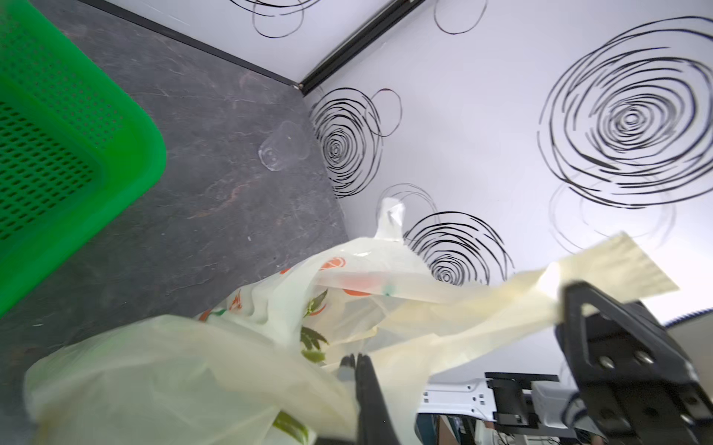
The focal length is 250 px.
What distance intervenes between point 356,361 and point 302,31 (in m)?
0.75

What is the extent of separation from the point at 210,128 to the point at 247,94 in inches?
6.18

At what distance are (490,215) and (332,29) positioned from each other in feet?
2.02

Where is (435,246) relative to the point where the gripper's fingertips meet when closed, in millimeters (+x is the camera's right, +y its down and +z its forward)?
(232, 7, 618)

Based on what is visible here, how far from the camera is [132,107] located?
0.30 m

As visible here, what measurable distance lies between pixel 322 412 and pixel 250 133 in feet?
1.96

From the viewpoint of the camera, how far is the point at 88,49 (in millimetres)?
362

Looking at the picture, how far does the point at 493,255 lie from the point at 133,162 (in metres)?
0.74

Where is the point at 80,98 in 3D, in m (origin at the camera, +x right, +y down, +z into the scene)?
(-0.320, -0.139, 0.291)

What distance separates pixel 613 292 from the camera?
17.5 cm

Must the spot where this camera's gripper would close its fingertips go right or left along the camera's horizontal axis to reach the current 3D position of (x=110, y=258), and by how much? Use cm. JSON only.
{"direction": "left", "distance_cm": 31.6}

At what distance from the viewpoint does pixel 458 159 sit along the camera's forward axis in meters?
0.65

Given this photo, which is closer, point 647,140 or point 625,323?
point 625,323

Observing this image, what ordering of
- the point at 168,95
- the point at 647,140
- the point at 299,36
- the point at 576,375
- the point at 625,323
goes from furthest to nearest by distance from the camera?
the point at 299,36 → the point at 647,140 → the point at 168,95 → the point at 576,375 → the point at 625,323

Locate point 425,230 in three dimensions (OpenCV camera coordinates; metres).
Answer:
(0.207, 0.016, 0.720)

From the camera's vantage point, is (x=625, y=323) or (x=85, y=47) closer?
(x=625, y=323)

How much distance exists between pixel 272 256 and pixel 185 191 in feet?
0.64

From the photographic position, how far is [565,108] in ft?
1.76

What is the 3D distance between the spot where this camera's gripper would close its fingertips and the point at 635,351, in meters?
0.23

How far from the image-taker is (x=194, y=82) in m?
0.49

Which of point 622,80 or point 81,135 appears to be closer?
point 81,135

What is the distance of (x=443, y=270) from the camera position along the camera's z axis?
71.4 centimetres

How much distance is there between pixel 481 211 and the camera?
644 mm

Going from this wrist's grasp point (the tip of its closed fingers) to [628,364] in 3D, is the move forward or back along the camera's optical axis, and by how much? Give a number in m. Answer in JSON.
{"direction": "forward", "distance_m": 0.086}

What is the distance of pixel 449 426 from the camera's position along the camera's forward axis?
0.85 meters

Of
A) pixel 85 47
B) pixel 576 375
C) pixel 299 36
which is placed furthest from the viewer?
pixel 299 36

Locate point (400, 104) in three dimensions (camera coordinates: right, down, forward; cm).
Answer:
(13.0, -31.9, 70.1)
